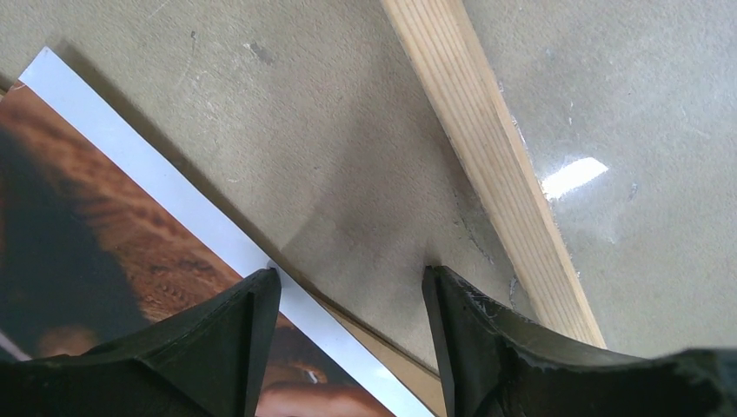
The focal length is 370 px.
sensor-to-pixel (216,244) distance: 15 cm
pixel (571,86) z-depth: 12 cm
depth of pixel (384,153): 13 cm
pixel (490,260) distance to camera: 15 cm
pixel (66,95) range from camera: 12 cm
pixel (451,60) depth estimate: 10 cm
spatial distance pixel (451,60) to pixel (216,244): 11 cm
